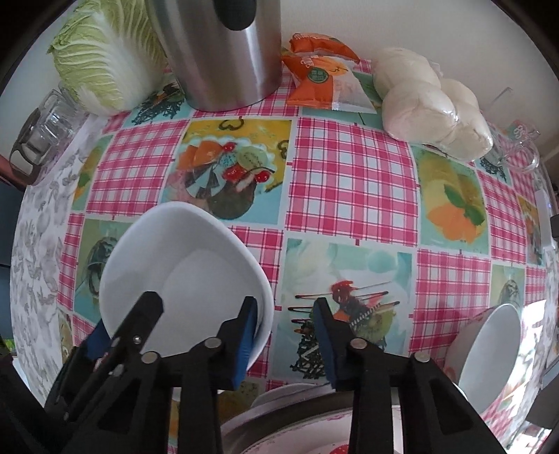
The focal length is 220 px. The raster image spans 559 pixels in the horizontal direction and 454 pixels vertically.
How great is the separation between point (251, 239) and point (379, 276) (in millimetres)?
110

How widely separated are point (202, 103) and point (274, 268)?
0.198 metres

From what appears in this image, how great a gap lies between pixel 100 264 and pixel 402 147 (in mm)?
346

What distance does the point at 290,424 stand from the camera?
0.314 ft

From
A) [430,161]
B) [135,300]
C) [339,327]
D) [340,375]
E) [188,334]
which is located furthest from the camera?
[430,161]

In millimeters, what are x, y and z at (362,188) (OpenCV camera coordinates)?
(70, -51, 177)

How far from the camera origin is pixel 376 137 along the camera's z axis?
18.9cm

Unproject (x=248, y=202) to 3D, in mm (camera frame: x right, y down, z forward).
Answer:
(-29, -37, 177)

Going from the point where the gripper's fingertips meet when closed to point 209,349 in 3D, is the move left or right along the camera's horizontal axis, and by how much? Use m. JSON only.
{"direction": "left", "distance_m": 0.030}

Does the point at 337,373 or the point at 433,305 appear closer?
the point at 337,373

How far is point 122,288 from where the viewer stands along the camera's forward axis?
0.117m

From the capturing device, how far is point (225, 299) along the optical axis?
16.3cm

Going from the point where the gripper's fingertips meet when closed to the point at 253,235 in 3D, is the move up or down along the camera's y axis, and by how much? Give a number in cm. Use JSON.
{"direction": "up", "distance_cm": 4.5}

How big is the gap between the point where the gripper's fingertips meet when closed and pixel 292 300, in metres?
0.035

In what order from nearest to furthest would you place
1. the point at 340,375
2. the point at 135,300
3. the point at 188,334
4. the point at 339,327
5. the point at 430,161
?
the point at 340,375 < the point at 339,327 < the point at 135,300 < the point at 188,334 < the point at 430,161

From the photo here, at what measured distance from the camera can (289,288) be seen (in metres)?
0.164

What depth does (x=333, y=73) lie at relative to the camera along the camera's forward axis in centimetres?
15.8

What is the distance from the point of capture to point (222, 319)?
0.525 feet

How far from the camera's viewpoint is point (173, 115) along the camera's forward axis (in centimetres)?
20.2

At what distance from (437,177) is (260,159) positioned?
18.7 centimetres

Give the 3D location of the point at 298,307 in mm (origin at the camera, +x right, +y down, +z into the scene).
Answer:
(12, 47, 162)

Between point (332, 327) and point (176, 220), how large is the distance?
4.22 inches

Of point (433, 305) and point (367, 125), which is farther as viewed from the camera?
point (367, 125)

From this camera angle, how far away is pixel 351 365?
7.0 centimetres

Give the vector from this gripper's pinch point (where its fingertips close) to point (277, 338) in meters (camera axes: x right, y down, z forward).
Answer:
(-0.005, 0.036, 0.029)

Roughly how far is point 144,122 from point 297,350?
12.35 inches

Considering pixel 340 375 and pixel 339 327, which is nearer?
pixel 340 375
